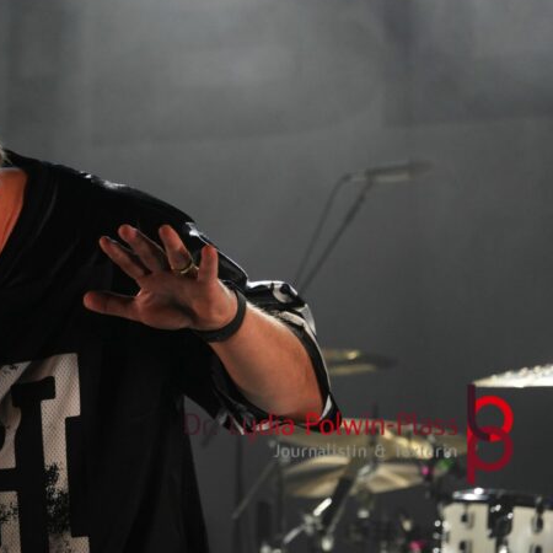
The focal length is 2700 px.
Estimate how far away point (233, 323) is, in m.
3.08
